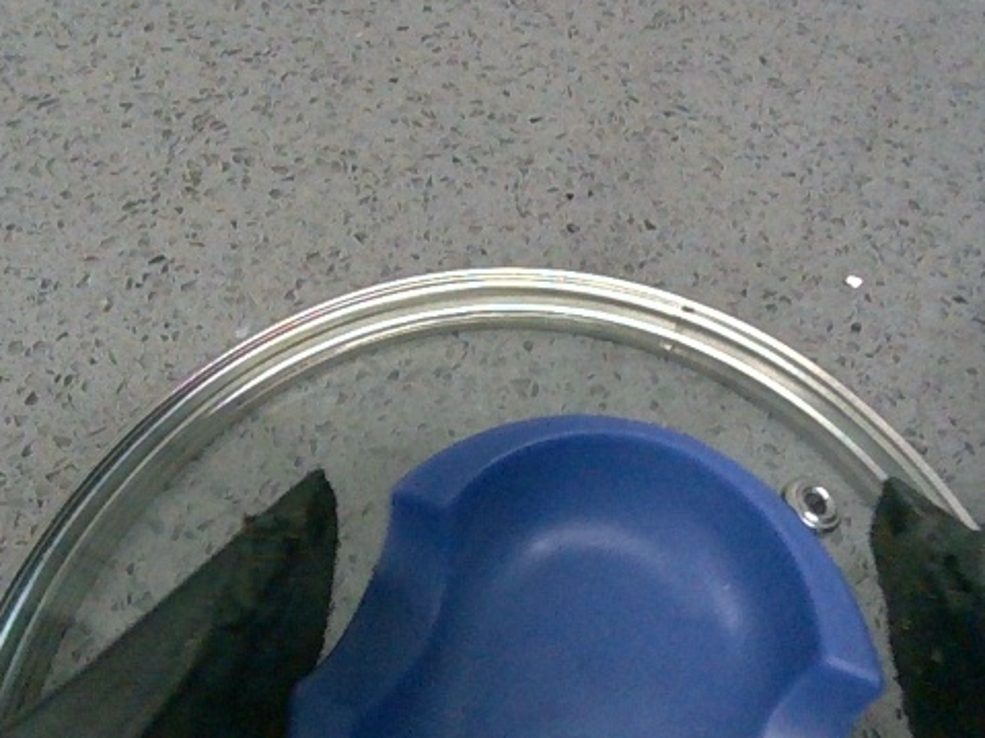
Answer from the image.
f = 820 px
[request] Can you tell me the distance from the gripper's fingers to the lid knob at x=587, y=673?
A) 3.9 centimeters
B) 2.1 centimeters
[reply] B)
